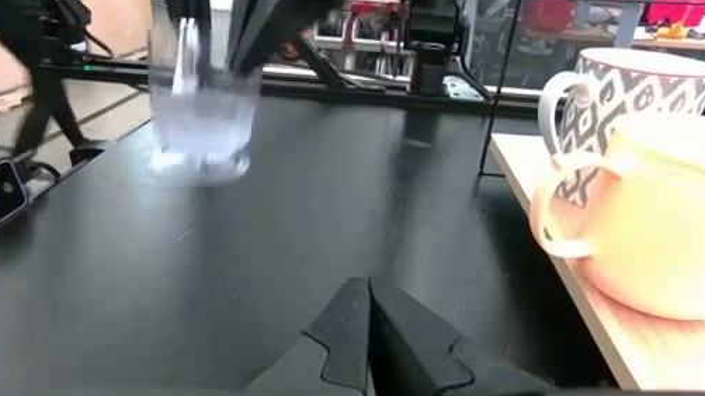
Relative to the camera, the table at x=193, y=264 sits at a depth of 33 cm.
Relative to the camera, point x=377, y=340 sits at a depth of 9 cm.
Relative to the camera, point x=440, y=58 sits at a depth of 69 cm.
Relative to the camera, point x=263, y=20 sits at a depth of 27 cm.
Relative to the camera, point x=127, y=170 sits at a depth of 45 cm.
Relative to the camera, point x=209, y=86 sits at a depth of 28 cm.
